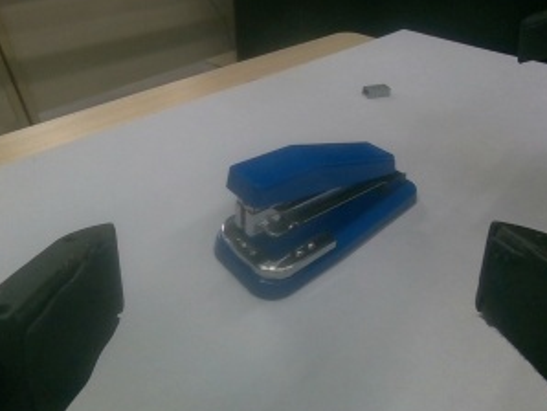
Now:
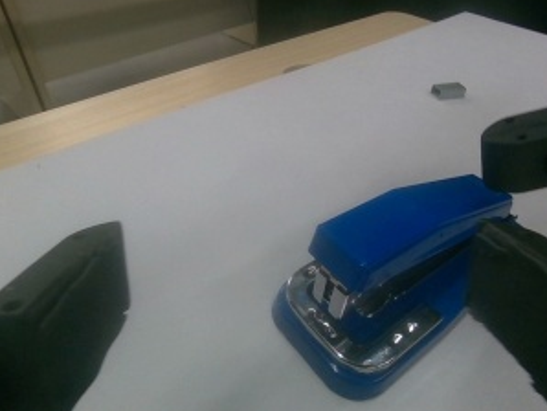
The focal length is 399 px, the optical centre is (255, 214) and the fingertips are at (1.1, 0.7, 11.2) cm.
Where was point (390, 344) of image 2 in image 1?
[293, 256]
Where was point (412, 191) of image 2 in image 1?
[305, 146]
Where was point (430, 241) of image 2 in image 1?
[314, 177]
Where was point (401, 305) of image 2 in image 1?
[303, 230]
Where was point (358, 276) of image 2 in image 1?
[255, 194]
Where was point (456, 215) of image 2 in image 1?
[338, 161]
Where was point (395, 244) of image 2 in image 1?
[283, 176]
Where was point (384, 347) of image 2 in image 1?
[287, 257]
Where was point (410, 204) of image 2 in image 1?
[301, 153]
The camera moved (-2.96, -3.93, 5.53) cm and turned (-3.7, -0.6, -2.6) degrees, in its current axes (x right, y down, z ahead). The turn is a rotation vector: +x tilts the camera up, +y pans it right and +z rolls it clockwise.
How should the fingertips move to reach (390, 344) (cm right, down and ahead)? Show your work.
Same point in image 1: (293, 256)
Lens distortion: small
With the camera's turn undone = (293, 256) rotated by (3.7, 0.6, 2.6) degrees = (296, 232)
Disparity in y = 232 - 344 = -112 px
Pixels from centre = 232 - 214 = 18 px
Depth = (focal length * move down - pixels from centre * move ahead) / disparity = (399 * (-3.93) - 18 * 5.53) / (-112) = (-1568.07 - 99.54) / (-112) = -1667.61 / (-112) = 14.9 cm
Right of the camera = (x - centre x) * depth / focal length = (390 - 255) * 14.9 / 399 = 5.0 cm
Down from the camera = (y - centre y) * depth / focal length = (344 - 214) * 14.9 / 399 = 4.9 cm
Offset = (right, down, depth) - fingertips = (5.0, 4.9, 14.9) - (1.1, 0.7, 11.2) = (3.9, 4.2, 3.7) cm
Between the fingers? no
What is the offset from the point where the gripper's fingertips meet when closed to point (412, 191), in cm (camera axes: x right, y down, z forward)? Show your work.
Same point in image 1: (305, 146)
Lens distortion: small
With the camera's turn undone = (305, 146) rotated by (3.7, 0.6, 2.6) degrees = (314, 122)
Disparity in x = 314 - 412 = -98 px
Pixels from centre = 314 - 255 = 59 px
Depth = (focal length * move right - pixels from centre * move ahead) / disparity = (399 * (-2.96) - 59 * 5.53) / (-98) = (-1181.04 - 326.27) / (-98) = -1507.31 / (-98) = 15.4 cm
Right of the camera = (x - centre x) * depth / focal length = (412 - 255) * 15.4 / 399 = 6.1 cm
Down from the camera = (y - centre y) * depth / focal length = (191 - 214) * 15.4 / 399 = -0.9 cm
Offset = (right, down, depth) - fingertips = (6.1, -0.9, 15.4) - (1.1, 0.7, 11.2) = (5.0, -1.6, 4.2) cm
Between the fingers? no
